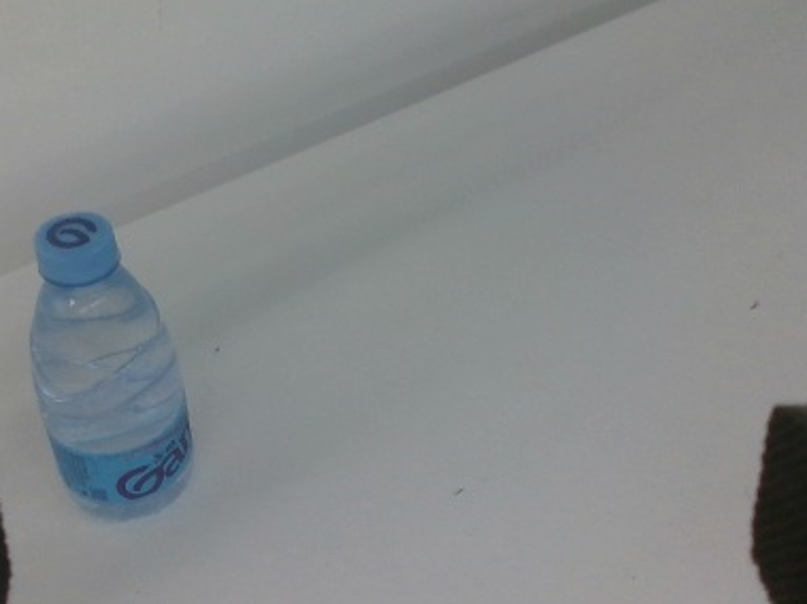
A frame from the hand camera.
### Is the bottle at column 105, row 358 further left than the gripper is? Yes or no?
yes

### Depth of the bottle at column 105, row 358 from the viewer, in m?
0.420m from the camera.

